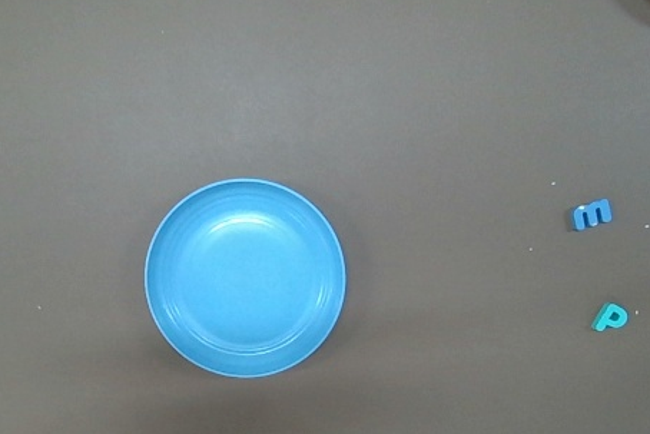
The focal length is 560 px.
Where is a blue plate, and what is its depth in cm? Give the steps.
Position in the image: (244, 268)
Edge pixels: (174, 207), (316, 349)
Size in pixels = √((316 − 174)² + (349 − 207)²) = 201 px
Physical size ≈ 19.8 cm
Distance from the camera = focal length × physical size / size in pixels = 560 × 19.8 / 201 = 55.2 cm
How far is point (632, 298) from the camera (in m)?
0.57
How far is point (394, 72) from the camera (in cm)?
53.8
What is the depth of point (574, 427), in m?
0.59
